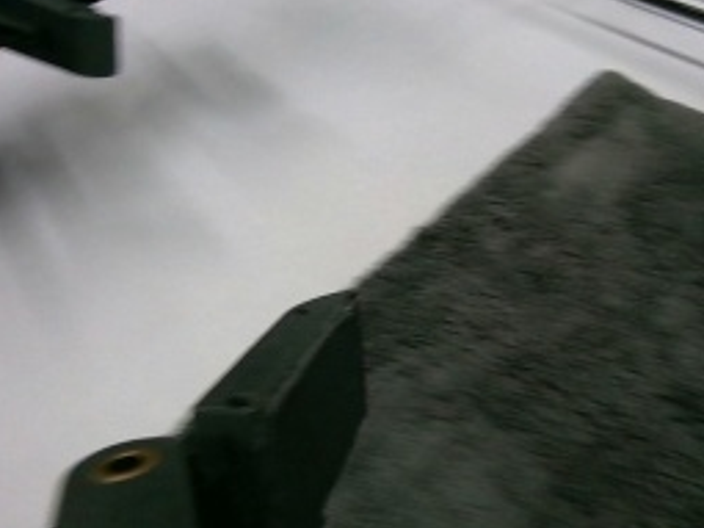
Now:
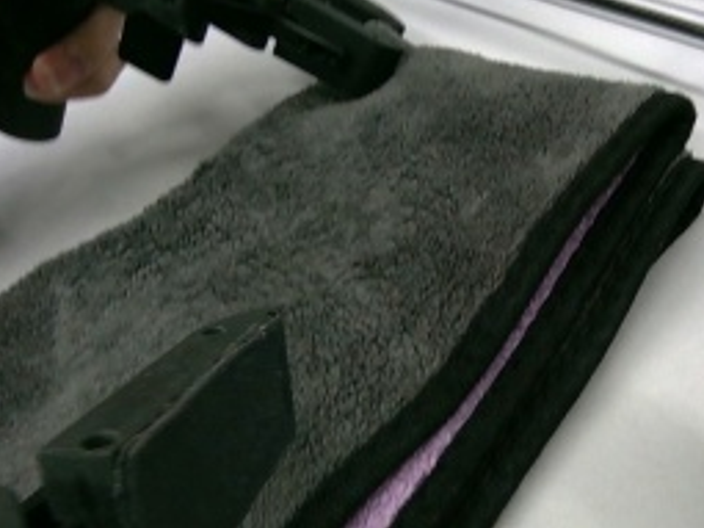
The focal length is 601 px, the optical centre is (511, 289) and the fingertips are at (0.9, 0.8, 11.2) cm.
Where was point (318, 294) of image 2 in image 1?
[621, 432]
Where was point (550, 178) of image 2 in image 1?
out of view
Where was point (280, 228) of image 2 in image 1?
[544, 329]
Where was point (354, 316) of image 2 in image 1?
[680, 472]
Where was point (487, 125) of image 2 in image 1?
out of view
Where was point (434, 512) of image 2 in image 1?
out of view
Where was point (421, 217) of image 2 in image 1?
out of view
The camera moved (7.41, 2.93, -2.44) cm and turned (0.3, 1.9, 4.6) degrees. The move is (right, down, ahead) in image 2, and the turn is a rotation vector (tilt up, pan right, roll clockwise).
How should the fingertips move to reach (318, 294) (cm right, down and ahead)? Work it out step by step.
Match in image 1: (621, 432)
Lens distortion: small
Corrected for the turn = (621, 432) rotated by (-0.3, -1.9, -4.6) degrees = (612, 426)
Shift in x = 612 - 318 = 294 px
Pixels from centre = 612 - 511 = 101 px
Depth = (focal length * move right - pixels from centre * move ahead) / shift = (601 * 7.41 - 101 * (-2.44)) / 294 = (4453.41 - (-246.44)) / 294 = 4699.85 / 294 = 16.0 cm
Right of the camera = (x - centre x) * depth / focal length = (318 - 511) * 16.0 / 601 = -5.1 cm
Down from the camera = (y - centre y) * depth / focal length = (294 - 289) * 16.0 / 601 = 0.1 cm
From the fingertips = (right, down, depth) - fingertips = (-5.1, 0.1, 16.0) - (0.9, 0.8, 11.2) = (-6.0, -0.7, 4.8) cm
Between the fingers? no
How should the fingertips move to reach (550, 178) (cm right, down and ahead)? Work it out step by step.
Match in image 1: out of view, so can't triangulate
Depth by eye ~ 15.4 cm
Right of the camera = (x - centre x) * depth / focal length = (550 - 511) * 15.4 / 601 = 1.0 cm
Down from the camera = (y - centre y) * depth / focal length = (178 - 289) * 15.4 / 601 = -2.8 cm
From the fingertips = (right, down, depth) - fingertips = (1.0, -2.8, 15.4) - (0.9, 0.8, 11.2) = (0.1, -3.6, 4.2) cm
Between the fingers? no
